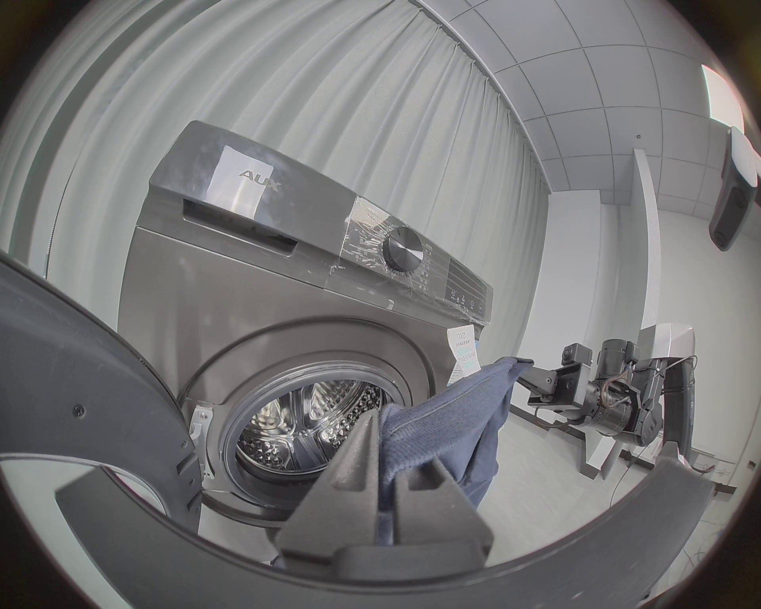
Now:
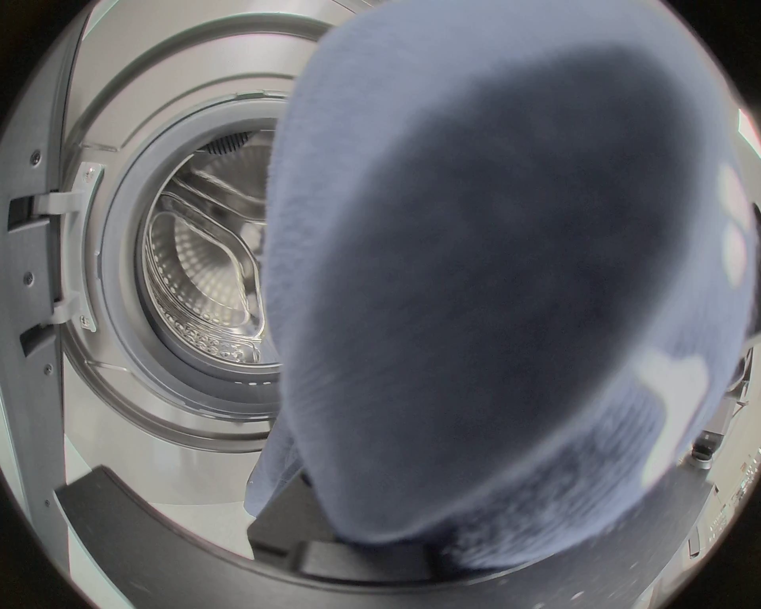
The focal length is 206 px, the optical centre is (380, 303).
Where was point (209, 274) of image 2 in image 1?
hidden
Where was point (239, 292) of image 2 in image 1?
[276, 407]
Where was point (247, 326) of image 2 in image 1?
[282, 429]
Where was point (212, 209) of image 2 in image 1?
hidden
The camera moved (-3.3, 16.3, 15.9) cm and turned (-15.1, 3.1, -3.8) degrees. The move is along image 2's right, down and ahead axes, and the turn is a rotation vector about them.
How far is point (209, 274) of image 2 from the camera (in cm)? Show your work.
Same point in image 1: hidden, so can't triangulate
Depth by eye ≈ 35.3 cm
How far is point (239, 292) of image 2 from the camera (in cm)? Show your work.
Same point in image 1: (276, 407)
Lens distortion: too large to triangulate
Depth by eye ≈ 40.8 cm
